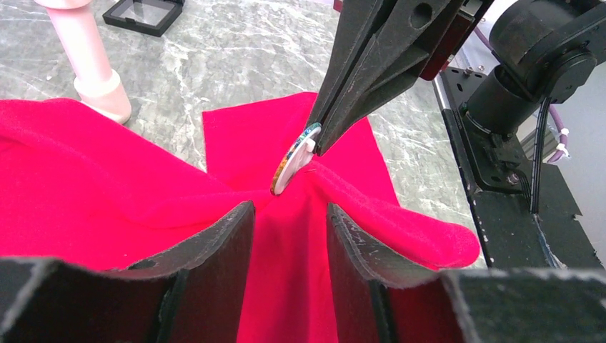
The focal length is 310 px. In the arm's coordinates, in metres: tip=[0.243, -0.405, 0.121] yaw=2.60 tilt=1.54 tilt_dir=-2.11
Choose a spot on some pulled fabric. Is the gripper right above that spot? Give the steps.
Pulled fabric: pixel (103, 199)
Spot straight below the gripper: (274, 280)
Error right in the image ~ -0.129 m
Error up in the image ~ 0.042 m
Image right, in the arm's axes = (cos(yaw), sin(yaw)) = (cos(2.60), sin(2.60)) = (-0.857, 0.516)
Image up, in the arm's axes = (-sin(yaw), cos(yaw)) = (-0.516, -0.857)
Move = error right * image right + error up * image up = -0.129 * (-0.857, 0.516) + 0.042 * (-0.516, -0.857) = (0.089, -0.103) m
Goal = tip + move = (0.243, -0.405) + (0.089, -0.103) = (0.332, -0.508) m
Length of the move = sqrt(0.089**2 + (-0.103)**2) = 0.136 m
Lined up (within 0.02 m)? 0.136 >= 0.02, so no
